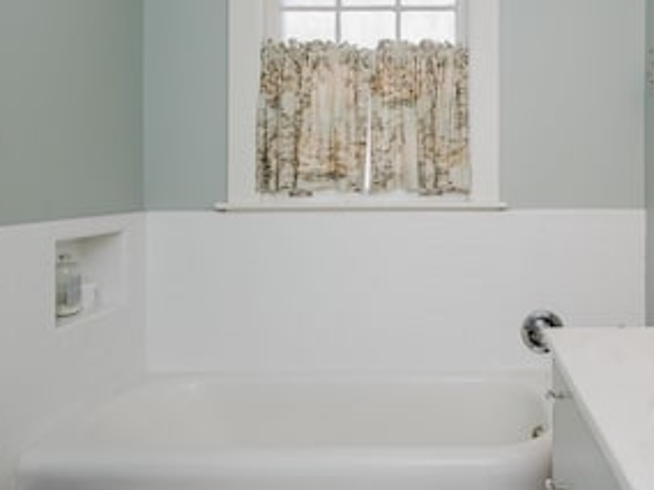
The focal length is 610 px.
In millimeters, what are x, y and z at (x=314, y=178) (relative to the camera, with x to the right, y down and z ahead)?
(-30, -269, 2469)

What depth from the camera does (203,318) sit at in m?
2.63

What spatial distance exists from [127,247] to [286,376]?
768 millimetres

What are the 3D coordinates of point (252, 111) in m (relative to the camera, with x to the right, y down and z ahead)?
(-0.27, -0.54, 2.52)

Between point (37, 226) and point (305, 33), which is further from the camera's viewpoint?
point (305, 33)

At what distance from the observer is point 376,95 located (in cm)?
238

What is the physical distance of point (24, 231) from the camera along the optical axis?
1967 millimetres

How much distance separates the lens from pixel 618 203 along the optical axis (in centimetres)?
223

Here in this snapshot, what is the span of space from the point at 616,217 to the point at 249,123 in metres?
1.51

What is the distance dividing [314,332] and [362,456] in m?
0.85

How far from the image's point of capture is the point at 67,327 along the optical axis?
2.22m

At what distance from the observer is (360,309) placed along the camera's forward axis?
249 cm

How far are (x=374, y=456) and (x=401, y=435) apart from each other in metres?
0.68

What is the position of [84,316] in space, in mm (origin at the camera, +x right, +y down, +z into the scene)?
(-769, 225, 2341)

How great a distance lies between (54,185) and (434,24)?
4.74ft

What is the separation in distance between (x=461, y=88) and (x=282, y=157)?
757 mm

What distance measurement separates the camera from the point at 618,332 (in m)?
1.26

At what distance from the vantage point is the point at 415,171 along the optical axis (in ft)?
7.80

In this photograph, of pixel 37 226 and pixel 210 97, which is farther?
pixel 210 97

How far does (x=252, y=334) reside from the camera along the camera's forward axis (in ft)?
8.51
